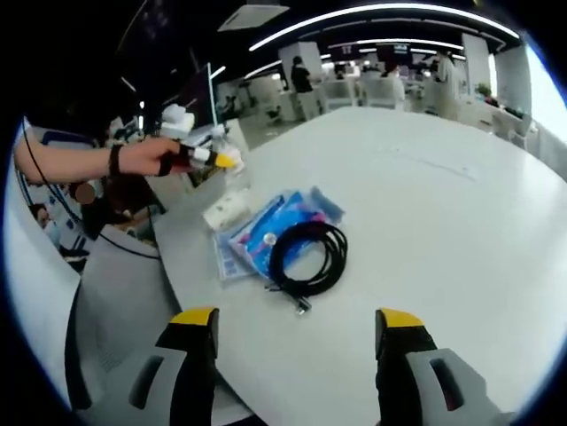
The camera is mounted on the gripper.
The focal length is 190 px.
Input: Given point (272, 204) and point (408, 308), return the one farther from the camera. Tell me briefly.
Output: My answer is point (272, 204).
Input: What's the distance from my viewpoint to point (159, 265) in cm? Tell me briefly.
Output: Approximately 34.4 cm.
Input: Need depth of point (207, 108) from the camera. Measure in cm. Tell me briefly.
Output: Point (207, 108) sits about 50.0 cm away.
Input: Say how far point (408, 308) is from point (207, 108). Measure in cm. Tell me briefly.
Output: About 71.5 cm, straight-line.
Input: does the camera sit more than 70 cm from point (168, 219)
(Y/N)
Output: N
Input: closest to cam between point (205, 230) and point (198, 294)? Tell me briefly.
Output: Point (198, 294), by the look of it.
Input: How long would a straight line from point (198, 294) to point (205, 230) be in cm? Tell me briefly.
Output: 16.0 cm or so.
